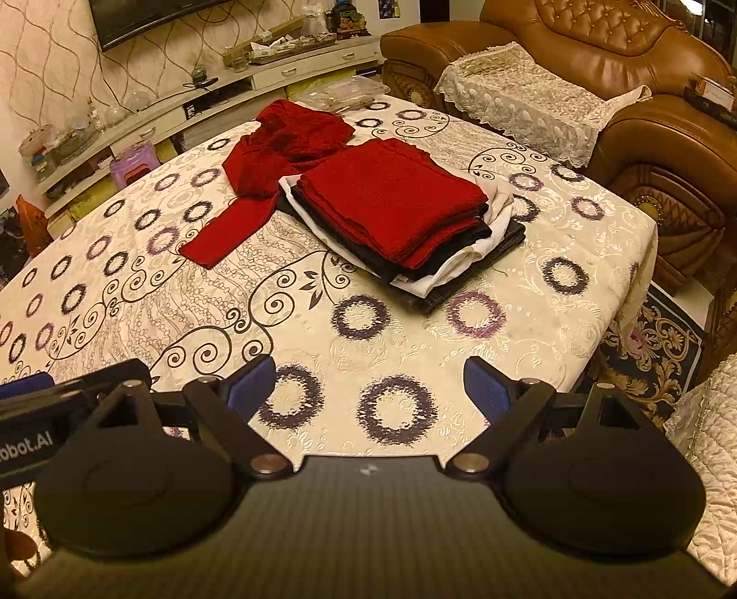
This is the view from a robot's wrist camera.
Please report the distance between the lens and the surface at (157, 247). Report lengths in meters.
0.477 m
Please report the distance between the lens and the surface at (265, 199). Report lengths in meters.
0.515 m
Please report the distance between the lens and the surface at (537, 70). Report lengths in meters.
1.240 m
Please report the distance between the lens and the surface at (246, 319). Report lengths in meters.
0.372 m
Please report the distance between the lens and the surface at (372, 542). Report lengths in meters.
0.038 m
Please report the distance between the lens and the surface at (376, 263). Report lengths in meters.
0.341 m
